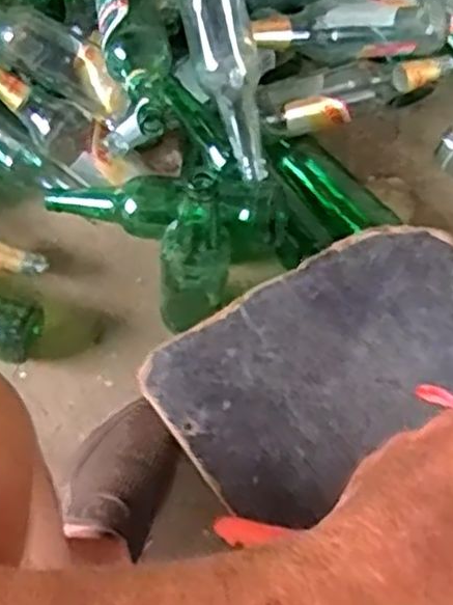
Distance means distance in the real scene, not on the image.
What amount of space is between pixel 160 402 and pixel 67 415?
271mm

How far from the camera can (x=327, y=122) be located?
0.88 meters

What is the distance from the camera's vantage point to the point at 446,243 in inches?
25.64

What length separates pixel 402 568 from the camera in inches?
9.50

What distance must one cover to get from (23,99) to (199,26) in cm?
21.8

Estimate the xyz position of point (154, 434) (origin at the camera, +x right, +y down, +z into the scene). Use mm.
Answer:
(-70, 128, 754)

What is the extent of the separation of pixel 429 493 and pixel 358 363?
0.34 m

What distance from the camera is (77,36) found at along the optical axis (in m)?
0.91

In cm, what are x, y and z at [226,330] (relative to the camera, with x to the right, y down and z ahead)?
(0.0, 2.1, 59.7)

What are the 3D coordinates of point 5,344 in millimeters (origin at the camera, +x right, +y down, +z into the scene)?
(-226, 42, 777)

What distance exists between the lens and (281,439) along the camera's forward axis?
1.897ft

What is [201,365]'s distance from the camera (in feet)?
1.91

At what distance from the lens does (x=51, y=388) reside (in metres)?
0.81

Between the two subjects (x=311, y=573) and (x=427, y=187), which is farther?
(x=427, y=187)

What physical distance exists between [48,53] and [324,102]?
0.34 m

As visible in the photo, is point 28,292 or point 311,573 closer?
point 311,573

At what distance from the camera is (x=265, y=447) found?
22.64 inches

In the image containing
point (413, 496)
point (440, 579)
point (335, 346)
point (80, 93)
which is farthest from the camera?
point (80, 93)

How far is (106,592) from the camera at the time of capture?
226 millimetres

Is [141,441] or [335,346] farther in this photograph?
[141,441]

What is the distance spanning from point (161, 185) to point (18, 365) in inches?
9.73

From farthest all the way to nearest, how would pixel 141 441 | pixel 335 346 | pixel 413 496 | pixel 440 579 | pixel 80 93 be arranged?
pixel 80 93
pixel 141 441
pixel 335 346
pixel 413 496
pixel 440 579

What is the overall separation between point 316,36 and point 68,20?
0.991 ft
